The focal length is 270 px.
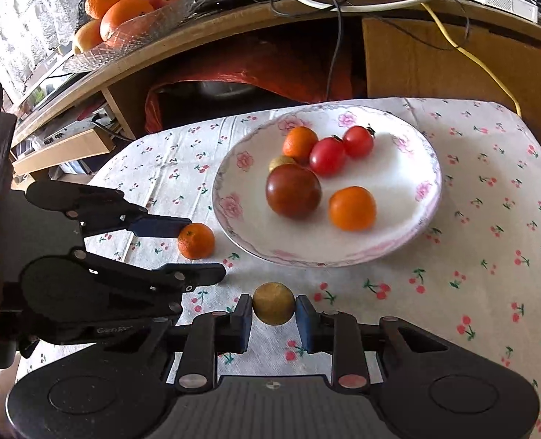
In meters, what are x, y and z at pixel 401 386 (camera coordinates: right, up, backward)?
(0.030, -0.038, -0.048)

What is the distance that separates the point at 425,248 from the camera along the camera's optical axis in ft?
0.565

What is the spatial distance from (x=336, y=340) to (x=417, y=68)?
1.045ft

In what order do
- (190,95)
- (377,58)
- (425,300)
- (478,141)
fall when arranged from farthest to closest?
(190,95) → (377,58) → (478,141) → (425,300)

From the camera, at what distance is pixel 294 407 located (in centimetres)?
4.6

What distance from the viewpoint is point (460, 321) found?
5.25 inches

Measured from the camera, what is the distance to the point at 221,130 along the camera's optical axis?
0.322 m

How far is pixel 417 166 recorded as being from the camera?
0.635 feet

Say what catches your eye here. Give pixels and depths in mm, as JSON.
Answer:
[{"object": "little yellow-brown fruit", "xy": [273, 304], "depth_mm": 136}]

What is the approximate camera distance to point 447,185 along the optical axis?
19.8 centimetres

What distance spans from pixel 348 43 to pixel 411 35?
252mm

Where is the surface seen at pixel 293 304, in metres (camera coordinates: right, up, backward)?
(0.012, -0.045, -0.139)

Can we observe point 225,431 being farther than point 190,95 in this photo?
No

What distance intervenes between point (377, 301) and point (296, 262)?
0.198ft

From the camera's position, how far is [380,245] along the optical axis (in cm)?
16.2

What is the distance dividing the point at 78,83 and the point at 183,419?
589 mm

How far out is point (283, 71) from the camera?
365 millimetres

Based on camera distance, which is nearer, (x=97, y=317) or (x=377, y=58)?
(x=97, y=317)
